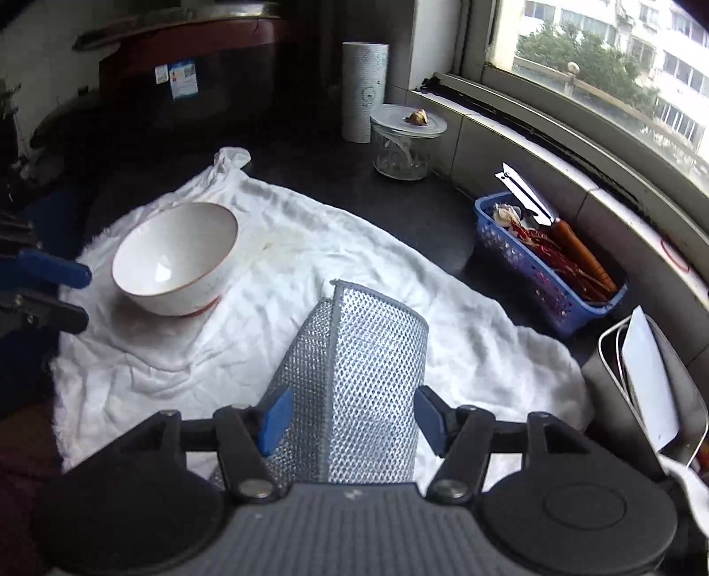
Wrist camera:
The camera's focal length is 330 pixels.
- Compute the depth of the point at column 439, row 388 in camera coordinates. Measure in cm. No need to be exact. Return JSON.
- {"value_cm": 23}
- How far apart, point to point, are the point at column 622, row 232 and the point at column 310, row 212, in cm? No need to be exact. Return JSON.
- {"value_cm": 34}
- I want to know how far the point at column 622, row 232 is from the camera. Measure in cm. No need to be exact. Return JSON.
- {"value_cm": 24}
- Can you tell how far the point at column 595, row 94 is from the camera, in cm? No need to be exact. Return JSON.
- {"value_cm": 28}
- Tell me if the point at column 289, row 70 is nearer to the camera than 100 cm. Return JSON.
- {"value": true}
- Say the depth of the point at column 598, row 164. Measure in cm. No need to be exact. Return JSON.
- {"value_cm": 28}
